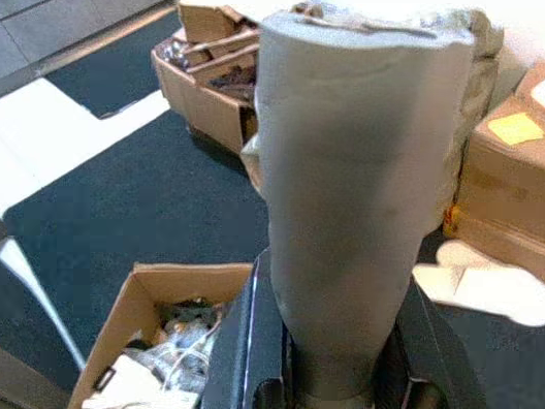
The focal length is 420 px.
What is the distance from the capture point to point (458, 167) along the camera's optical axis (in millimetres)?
863

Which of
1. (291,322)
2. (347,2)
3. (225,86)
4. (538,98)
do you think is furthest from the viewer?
(225,86)

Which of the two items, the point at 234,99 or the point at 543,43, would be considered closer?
the point at 543,43

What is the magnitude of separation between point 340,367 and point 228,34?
1.15 m

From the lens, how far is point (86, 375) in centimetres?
75.4

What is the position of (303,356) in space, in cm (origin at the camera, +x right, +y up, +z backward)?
(0.5, -2.6, -7.2)

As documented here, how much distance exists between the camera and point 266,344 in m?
0.07

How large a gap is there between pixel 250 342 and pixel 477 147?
2.767ft

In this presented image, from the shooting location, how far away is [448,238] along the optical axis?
99.1 cm

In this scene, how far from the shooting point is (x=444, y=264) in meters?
0.95

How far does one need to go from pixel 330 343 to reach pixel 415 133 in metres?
0.04

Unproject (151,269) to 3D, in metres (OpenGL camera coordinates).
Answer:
(-0.257, -0.137, -0.901)

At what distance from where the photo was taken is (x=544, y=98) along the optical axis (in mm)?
843

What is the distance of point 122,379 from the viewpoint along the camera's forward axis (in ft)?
2.58

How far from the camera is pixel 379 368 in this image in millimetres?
73

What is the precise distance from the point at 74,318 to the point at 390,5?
1077 mm

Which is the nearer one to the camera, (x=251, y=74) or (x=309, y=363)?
(x=309, y=363)

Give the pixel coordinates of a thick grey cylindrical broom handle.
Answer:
(355,171)
